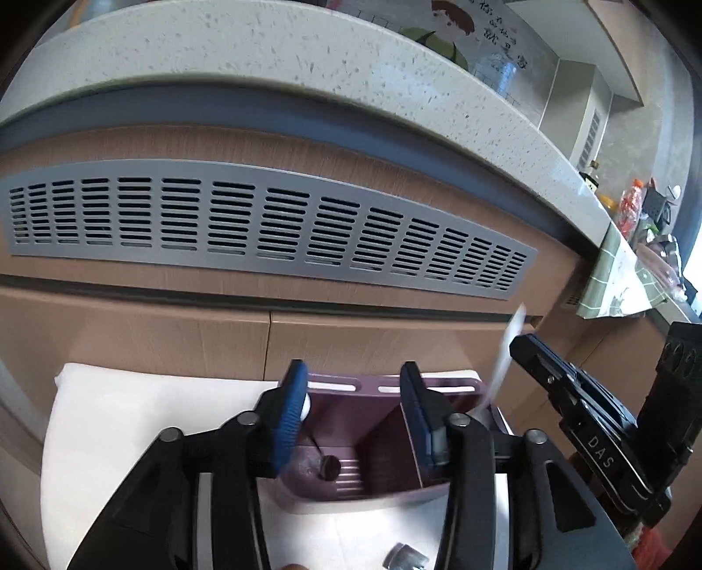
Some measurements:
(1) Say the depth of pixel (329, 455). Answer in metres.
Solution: 0.226 m.
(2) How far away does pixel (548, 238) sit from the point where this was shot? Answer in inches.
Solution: 10.7 in.
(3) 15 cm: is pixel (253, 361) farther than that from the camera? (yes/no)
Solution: Yes.
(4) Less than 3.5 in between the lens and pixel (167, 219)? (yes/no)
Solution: No.
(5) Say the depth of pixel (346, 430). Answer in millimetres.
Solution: 219 mm.
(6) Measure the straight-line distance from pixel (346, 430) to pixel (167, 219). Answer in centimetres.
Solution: 22.3 cm.
